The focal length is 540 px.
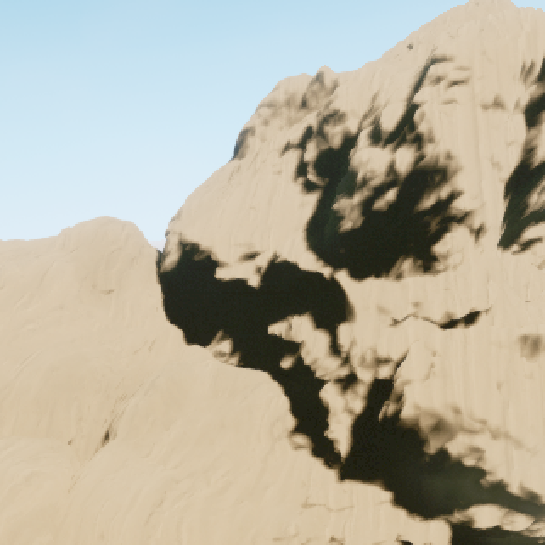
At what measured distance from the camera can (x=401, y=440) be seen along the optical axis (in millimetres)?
39251

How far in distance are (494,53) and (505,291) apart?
687 inches

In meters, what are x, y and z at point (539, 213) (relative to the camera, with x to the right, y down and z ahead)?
(24.09, -5.36, 49.47)

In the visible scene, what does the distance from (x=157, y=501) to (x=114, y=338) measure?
21172 mm

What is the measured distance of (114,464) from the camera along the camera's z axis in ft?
127

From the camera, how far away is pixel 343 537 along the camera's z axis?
39618 millimetres

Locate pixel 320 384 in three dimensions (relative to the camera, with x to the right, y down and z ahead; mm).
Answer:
(4200, 9999, 48471)

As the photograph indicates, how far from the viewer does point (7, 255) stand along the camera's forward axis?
5851 cm

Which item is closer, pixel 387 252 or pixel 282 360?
pixel 387 252

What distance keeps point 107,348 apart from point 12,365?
28.1 ft

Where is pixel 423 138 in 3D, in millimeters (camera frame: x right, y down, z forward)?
(10870, -9662, 39305)

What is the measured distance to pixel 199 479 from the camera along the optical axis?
38.6m

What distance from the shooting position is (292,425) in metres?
45.2

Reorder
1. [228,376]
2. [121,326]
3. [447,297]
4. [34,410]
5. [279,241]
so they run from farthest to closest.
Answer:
[121,326]
[279,241]
[228,376]
[34,410]
[447,297]

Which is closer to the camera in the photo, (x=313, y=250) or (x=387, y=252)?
(x=387, y=252)

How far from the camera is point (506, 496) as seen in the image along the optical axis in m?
37.5

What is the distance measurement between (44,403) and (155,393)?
28.2 feet

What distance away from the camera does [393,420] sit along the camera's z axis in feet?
125

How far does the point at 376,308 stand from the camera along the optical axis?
138ft

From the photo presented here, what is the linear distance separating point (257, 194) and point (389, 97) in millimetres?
16048

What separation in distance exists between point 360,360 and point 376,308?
438 cm

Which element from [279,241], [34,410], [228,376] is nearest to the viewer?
[34,410]

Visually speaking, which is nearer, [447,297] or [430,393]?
[430,393]
